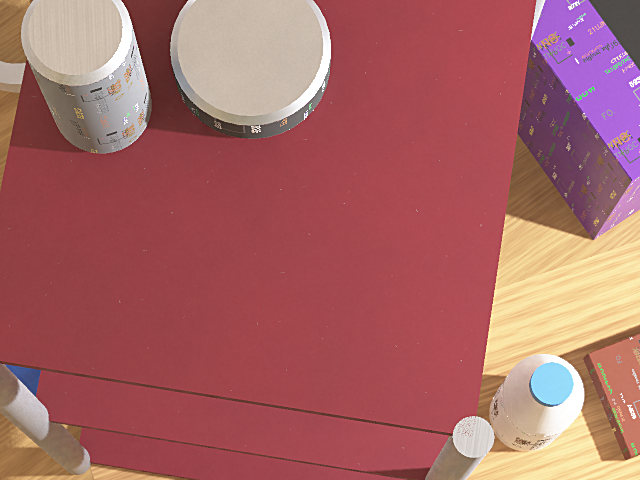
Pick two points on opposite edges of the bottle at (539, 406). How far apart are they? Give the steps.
Physical span ≈ 5.6 cm
Opposite edges: (508, 375), (563, 430)
Span in the image = √((563 − 508)² + (430 − 375)²) = 78 px
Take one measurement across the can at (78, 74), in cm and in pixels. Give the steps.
Physical span ≈ 5.2 cm
Opposite edges: (39, 85), (140, 58)
Span in the image = √((140 − 39)² + (85 − 58)²) = 105 px
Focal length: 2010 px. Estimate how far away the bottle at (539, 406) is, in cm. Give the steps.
Distance = focal length × physical span ÷ span in the image = 2010 × 5.6 ÷ 78 = 144.3 cm
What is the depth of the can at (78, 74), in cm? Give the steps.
Distance = focal length × physical span ÷ span in the image = 2010 × 5.2 ÷ 105 = 99.5 cm
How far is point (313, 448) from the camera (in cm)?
130.6
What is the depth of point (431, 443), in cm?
130.7
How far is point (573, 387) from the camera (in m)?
1.441
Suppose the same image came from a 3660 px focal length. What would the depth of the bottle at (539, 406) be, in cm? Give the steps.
Distance = focal length × physical span ÷ span in the image = 3660 × 5.6 ÷ 78 = 262.8 cm
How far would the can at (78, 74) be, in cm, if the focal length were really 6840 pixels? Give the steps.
Distance = focal length × physical span ÷ span in the image = 6840 × 5.2 ÷ 105 = 338.7 cm
